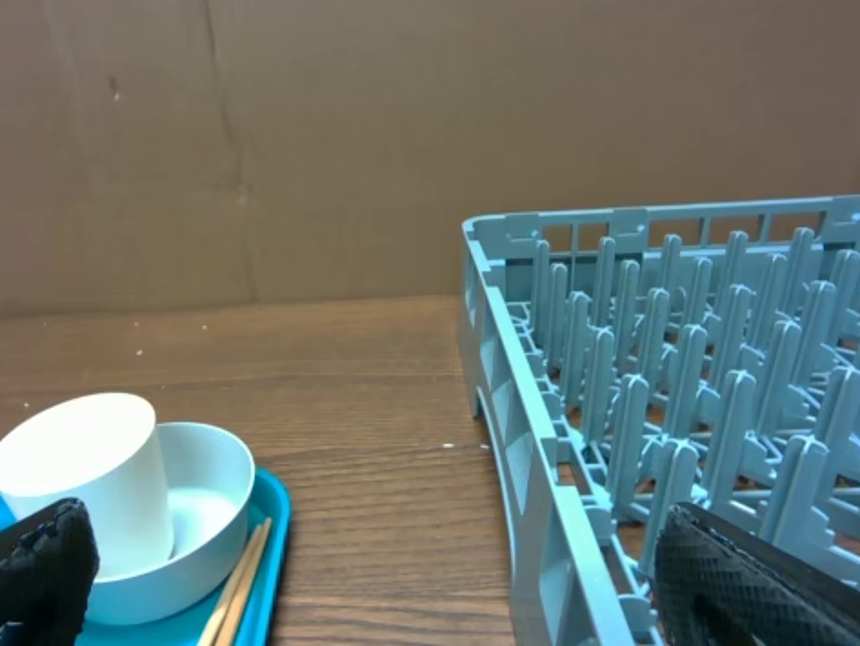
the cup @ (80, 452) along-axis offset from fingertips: 15.1 cm
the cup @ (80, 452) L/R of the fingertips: Left
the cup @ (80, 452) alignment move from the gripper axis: 13.8 cm to the left, 10.1 cm down
